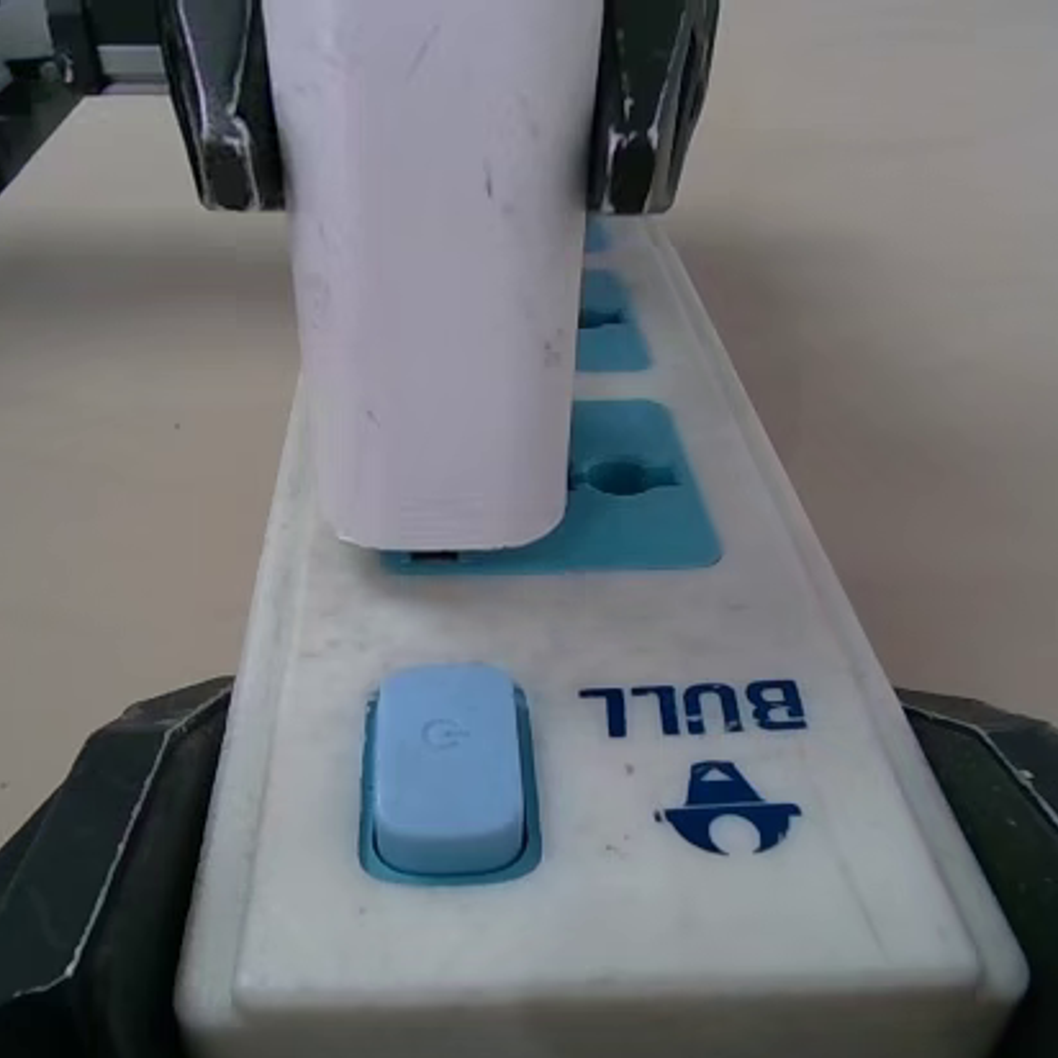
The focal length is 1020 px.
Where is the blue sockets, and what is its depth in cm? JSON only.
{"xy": [622, 489], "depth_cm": 10.6}
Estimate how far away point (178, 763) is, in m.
0.079
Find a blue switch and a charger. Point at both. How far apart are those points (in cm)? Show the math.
Blue switch: at (445, 763), depth ≈ 7.0 cm
Charger: at (430, 258), depth ≈ 7.2 cm
Offset in the image plane ≈ 3.6 cm
Depth offset = 7.2 - 7.0 = 0.2 cm
Total distance = sqrt(offset in the image plane^2 + depth offset^2) = sqrt(3.6^2 + 0.2^2) = 3.6 cm
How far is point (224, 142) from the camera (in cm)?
7.0
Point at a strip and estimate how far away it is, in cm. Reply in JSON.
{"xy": [535, 771], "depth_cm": 7.3}
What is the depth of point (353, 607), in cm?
8.7
